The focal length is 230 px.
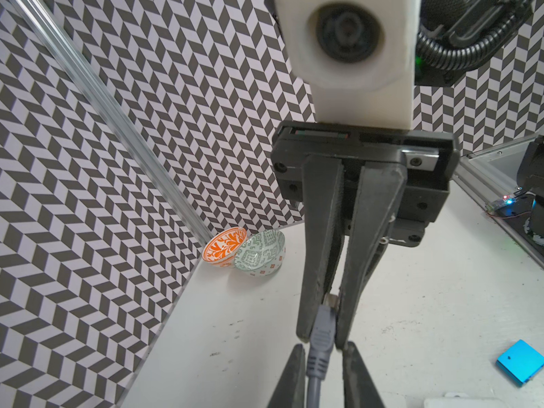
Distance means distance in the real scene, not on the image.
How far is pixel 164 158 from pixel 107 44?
22.8cm

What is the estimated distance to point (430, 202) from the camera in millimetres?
110

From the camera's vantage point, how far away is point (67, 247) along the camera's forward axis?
17.55 inches

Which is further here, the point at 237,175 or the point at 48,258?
the point at 237,175

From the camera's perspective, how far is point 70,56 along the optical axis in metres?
0.549

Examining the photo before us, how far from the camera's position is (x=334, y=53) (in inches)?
2.68

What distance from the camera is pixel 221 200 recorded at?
699 millimetres

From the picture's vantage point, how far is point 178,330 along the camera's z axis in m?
0.484

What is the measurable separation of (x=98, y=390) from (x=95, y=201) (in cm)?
30.8

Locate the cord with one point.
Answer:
(315,388)

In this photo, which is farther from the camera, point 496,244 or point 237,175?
point 237,175

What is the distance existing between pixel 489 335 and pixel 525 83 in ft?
1.766

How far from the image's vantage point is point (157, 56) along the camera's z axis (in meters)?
0.553

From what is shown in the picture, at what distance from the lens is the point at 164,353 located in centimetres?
45.0

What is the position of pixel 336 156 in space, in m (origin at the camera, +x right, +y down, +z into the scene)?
(0.032, -0.022, 0.110)

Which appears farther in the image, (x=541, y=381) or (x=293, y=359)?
(x=541, y=381)

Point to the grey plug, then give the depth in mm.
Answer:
(320, 328), 89 mm

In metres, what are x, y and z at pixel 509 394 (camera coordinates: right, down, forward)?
(0.249, 0.188, 0.187)

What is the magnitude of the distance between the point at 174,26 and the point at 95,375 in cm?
60.8
